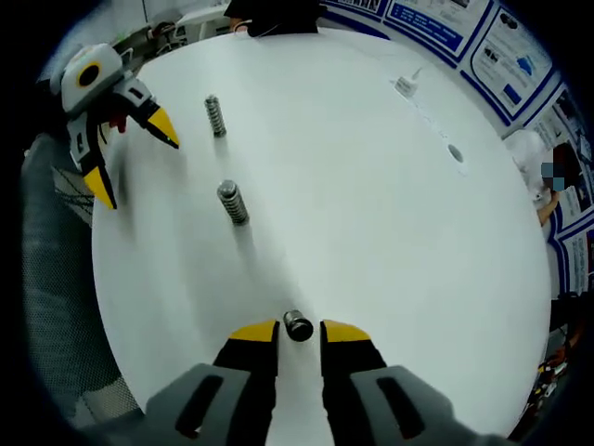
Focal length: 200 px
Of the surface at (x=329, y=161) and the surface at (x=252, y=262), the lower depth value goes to the surface at (x=252, y=262).
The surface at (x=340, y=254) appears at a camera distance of 6.9 in.
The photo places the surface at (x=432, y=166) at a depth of 9.2 in.
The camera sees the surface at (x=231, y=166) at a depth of 7.6 in.
